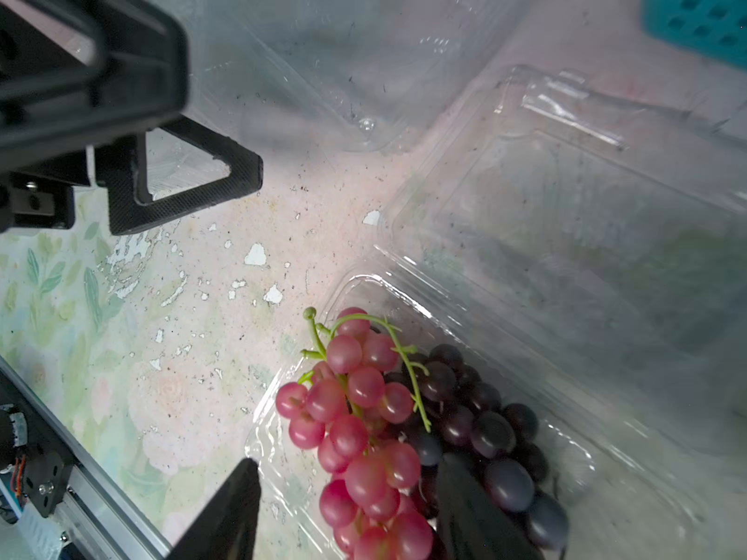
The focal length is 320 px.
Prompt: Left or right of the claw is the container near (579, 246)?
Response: To line up with the container near (579, 246), the gripper must shift right.

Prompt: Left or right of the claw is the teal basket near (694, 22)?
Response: To line up with the teal basket near (694, 22), the gripper must shift right.

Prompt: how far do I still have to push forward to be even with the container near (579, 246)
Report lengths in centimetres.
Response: Along where the gripper points, the separation between its tips and the container near (579, 246) is 10.0 cm.

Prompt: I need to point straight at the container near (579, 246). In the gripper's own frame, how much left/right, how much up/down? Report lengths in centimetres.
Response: The alignment correction needed for the container near (579, 246) in the tool frame is 12.9 cm right and 3.1 cm up.

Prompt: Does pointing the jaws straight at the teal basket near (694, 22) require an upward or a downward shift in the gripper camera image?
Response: In the camera picture, the jaws need to travel toward the teal basket near (694, 22) by going up.

